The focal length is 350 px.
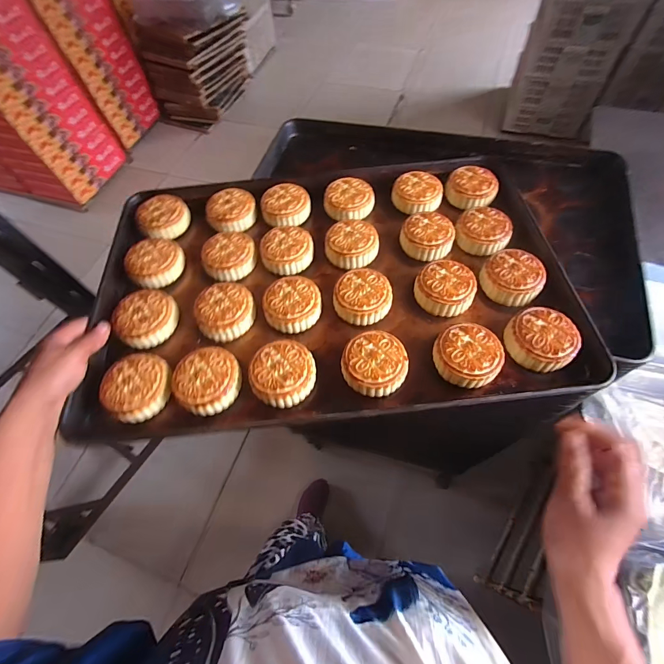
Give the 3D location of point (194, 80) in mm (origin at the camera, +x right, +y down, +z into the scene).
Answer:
(-861, -1580, 2185)

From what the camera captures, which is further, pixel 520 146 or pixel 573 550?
pixel 520 146

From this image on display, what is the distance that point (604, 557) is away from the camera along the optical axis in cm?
28.0

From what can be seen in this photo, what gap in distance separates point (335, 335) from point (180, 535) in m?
1.240

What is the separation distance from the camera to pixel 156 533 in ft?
4.159

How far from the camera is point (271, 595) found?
11.77 inches

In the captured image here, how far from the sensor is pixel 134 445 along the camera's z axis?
142.2 cm

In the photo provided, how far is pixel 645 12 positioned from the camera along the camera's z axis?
165.4 cm

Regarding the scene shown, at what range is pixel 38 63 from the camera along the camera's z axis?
1.763 meters

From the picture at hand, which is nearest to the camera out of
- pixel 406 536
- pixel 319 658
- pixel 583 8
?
pixel 319 658

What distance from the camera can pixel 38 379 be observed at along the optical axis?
36.8 cm

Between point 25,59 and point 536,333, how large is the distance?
2556 millimetres

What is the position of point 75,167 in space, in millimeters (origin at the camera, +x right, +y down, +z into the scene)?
(-1491, -964, 2040)

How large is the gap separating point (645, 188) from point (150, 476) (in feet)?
6.030

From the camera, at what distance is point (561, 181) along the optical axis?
58.7 centimetres

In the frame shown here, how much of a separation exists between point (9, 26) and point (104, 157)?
0.663 meters

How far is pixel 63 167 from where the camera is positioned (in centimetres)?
197.7

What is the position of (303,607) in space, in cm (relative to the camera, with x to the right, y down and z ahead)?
(-2.3, 22.2, 28.7)

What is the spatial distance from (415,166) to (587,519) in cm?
51.4

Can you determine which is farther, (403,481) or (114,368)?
(403,481)

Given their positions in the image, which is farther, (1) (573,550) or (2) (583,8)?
(2) (583,8)

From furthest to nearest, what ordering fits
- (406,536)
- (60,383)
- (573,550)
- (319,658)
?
(406,536), (60,383), (573,550), (319,658)

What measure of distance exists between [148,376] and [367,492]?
3.672 feet
